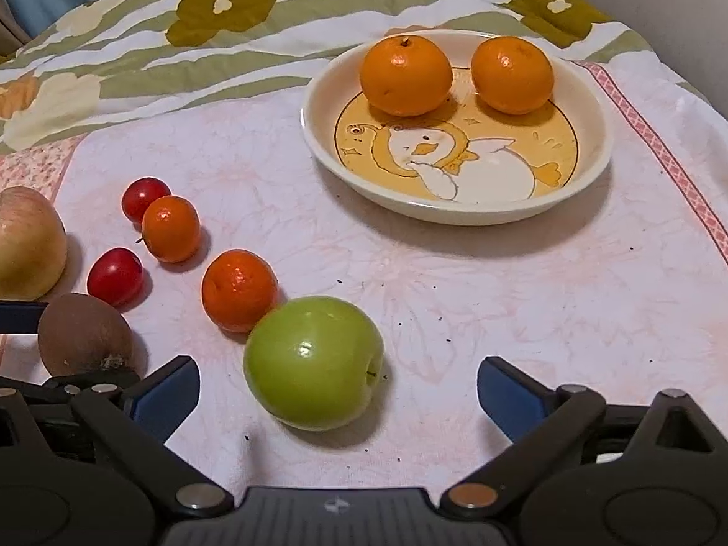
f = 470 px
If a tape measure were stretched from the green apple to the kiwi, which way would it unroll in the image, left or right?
left
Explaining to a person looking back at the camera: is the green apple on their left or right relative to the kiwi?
left
